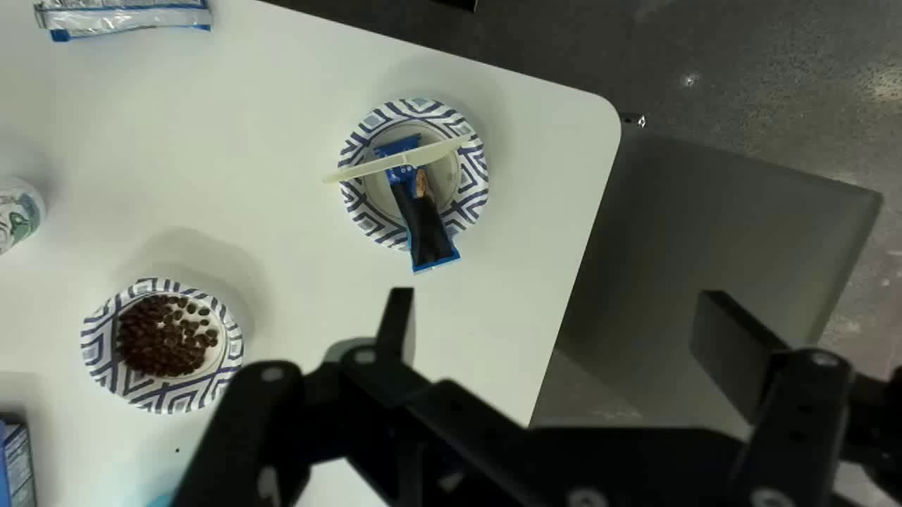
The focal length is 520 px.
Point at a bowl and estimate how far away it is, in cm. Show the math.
Pixel: (161, 395)
Edges: (127, 401), (195, 288)
Apparent size = √((195 - 127)² + (401 - 288)²) = 132 px
Real size ≈ 13.8 cm
Depth = focal length × real size / apparent size = 520 × 13.8 / 132 = 54.4 cm
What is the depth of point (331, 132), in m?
0.510
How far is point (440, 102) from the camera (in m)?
0.491
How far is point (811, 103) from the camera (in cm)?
138.1
